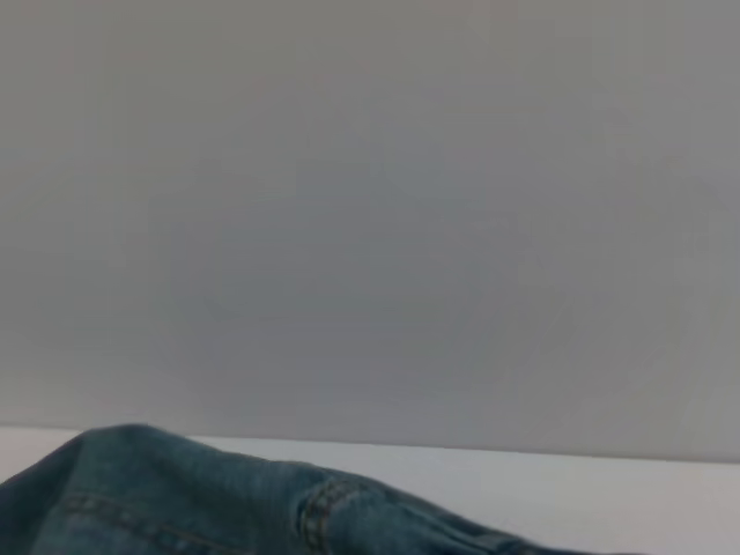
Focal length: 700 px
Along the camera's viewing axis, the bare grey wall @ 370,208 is 33 cm out.
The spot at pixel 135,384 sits 42 cm from the camera.
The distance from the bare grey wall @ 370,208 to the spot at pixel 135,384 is 19 cm.
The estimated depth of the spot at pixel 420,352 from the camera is 35 cm.
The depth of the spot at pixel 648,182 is 29 cm.
